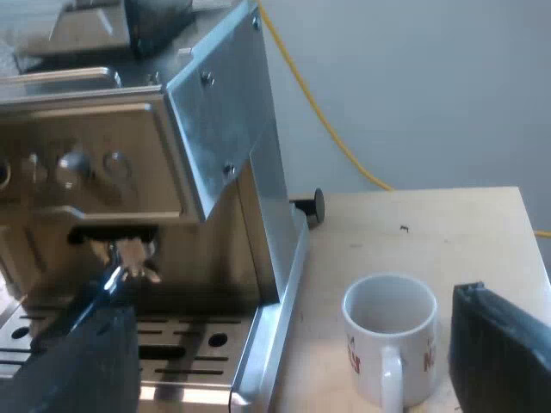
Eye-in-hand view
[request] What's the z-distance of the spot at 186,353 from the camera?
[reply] Around 50.2 cm
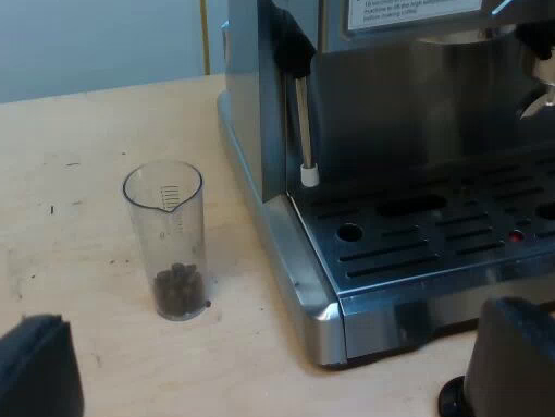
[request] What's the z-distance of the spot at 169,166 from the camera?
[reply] Around 44.4 cm
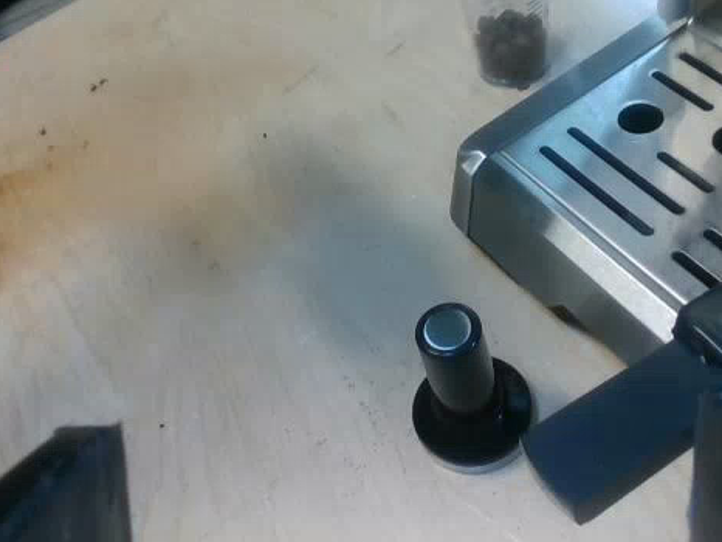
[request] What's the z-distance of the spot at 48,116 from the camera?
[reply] Around 59.2 cm
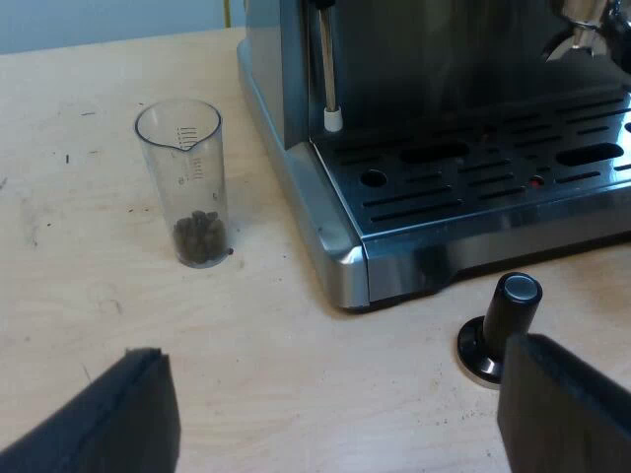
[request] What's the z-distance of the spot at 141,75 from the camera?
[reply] Around 61.7 cm
